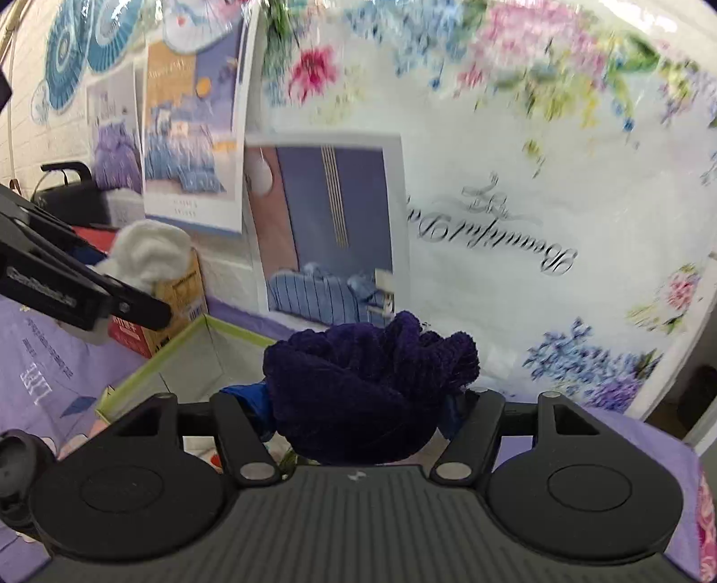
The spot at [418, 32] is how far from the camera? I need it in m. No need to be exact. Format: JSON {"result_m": 0.21}
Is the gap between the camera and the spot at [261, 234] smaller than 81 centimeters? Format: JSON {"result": true}
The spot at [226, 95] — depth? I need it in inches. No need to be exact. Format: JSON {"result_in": 12}
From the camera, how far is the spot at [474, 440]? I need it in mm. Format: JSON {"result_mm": 67}
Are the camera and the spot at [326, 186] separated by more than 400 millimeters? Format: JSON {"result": false}
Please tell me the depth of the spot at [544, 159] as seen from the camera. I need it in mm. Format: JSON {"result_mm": 223}
